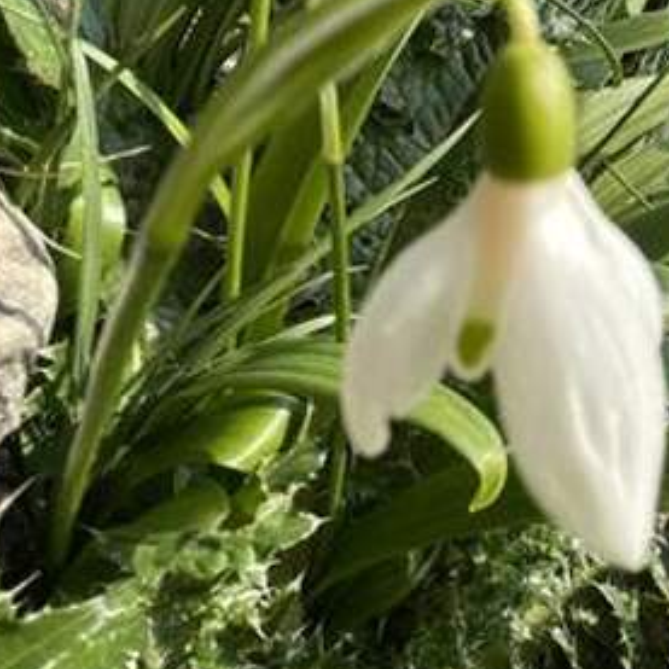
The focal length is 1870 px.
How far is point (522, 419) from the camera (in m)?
0.127
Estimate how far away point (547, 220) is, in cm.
12.6
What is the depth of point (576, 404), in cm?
12.6
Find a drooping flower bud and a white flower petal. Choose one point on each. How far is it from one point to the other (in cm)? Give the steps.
Drooping flower bud: at (530, 317), depth ~ 12.7 cm
White flower petal: at (585, 377), depth ~ 12.6 cm
Difference across the image ~ 0.6 cm
Depth difference = 12.7 - 12.6 = 0.1 cm
Straight-line distance = sqrt(difference across the image**2 + depth difference**2) = sqrt(0.6**2 + 0.1**2) = 0.6 cm
